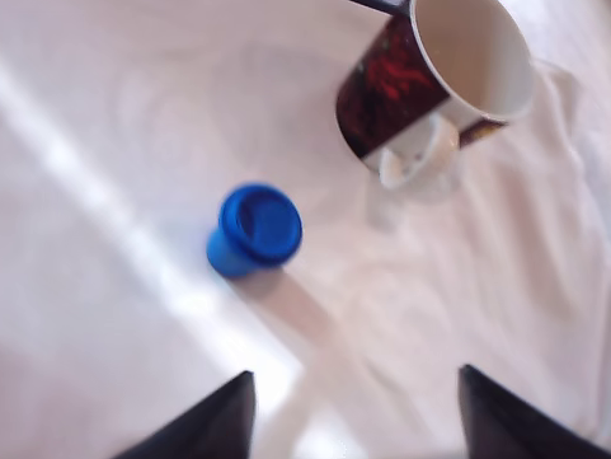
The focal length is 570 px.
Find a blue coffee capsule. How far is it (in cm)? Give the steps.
Location: (255, 230)
Edge pixels: (239, 187), (262, 269)
Span in the image = √((262 − 239)² + (269 − 187)²) = 85 px
Real span ≈ 3.5 cm
Distance from the camera = focal length × real span / span in the image = 570 × 3.5 / 85 = 23.5 cm
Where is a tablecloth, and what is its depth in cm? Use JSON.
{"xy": [531, 240], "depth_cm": 38.2}
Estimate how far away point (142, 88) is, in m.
0.281
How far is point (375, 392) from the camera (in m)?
0.296
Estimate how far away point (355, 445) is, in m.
0.282
